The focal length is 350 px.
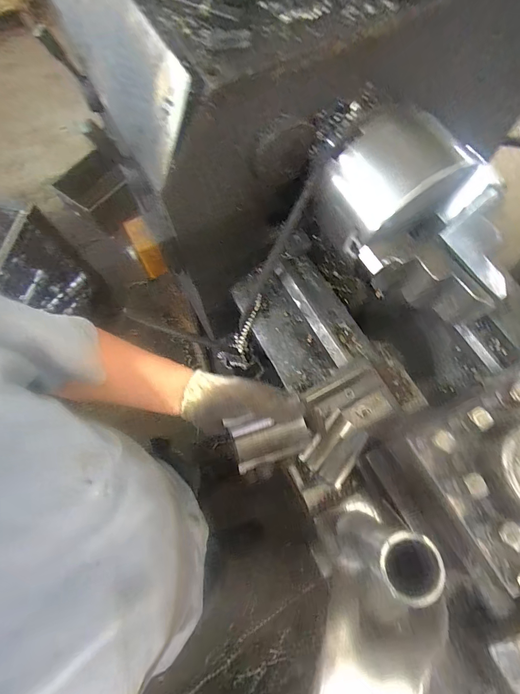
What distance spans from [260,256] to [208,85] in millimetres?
322

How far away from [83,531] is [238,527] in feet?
3.868

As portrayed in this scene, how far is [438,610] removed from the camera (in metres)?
0.318

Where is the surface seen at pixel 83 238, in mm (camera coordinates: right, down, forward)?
(-825, -504, 1642)

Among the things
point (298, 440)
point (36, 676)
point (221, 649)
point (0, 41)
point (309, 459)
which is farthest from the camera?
point (0, 41)

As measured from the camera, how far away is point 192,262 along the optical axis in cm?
67.1

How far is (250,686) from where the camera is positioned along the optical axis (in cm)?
110.0

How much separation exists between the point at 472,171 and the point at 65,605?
0.577 metres

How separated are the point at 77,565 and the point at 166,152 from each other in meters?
0.431

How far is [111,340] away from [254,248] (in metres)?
0.338

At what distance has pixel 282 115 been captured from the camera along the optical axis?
435 millimetres

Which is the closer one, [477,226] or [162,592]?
[162,592]

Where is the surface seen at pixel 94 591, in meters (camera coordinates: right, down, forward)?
(-0.115, 0.170, 0.244)

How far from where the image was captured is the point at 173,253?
637 millimetres

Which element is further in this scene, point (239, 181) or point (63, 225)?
point (63, 225)

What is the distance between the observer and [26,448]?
23.4 cm

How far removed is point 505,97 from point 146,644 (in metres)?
0.957

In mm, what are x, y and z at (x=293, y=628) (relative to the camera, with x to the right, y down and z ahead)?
(112, 928, 1160)

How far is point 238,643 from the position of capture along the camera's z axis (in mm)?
1153

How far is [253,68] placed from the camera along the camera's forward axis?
1.284ft

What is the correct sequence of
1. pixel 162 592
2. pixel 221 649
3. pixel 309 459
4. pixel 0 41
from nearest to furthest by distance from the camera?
pixel 162 592
pixel 309 459
pixel 221 649
pixel 0 41

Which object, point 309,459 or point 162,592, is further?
point 309,459

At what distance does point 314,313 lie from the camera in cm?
61.4
